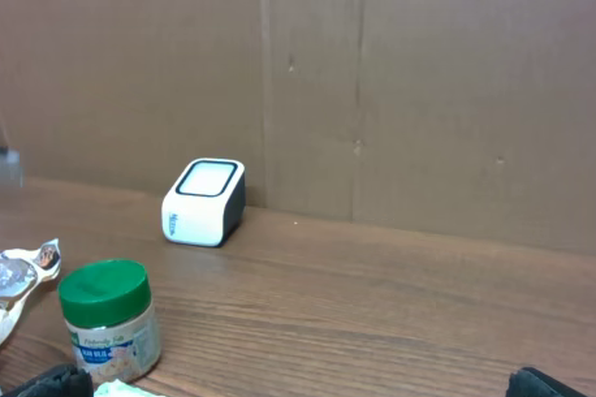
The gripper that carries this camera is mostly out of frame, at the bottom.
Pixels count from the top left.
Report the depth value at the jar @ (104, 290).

Approximately 32.0cm

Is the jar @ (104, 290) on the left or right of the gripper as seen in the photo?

Left

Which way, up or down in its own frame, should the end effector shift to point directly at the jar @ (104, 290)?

Down

